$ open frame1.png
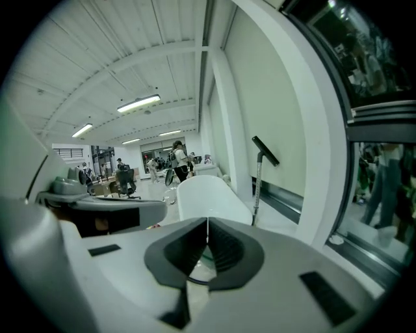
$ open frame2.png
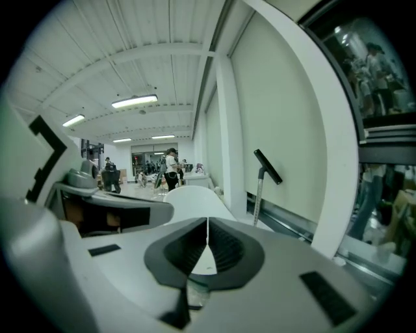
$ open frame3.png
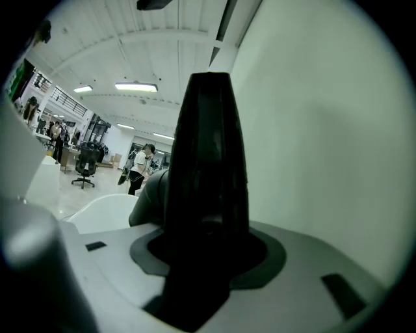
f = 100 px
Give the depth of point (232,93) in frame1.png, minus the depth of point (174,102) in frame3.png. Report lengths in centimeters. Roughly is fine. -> -154
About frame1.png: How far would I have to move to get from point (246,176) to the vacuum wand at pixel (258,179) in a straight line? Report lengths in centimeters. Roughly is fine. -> 43
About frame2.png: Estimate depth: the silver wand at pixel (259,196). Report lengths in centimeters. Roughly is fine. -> 57
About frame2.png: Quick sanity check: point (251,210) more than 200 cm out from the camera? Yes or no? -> No
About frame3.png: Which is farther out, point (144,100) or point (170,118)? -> point (170,118)
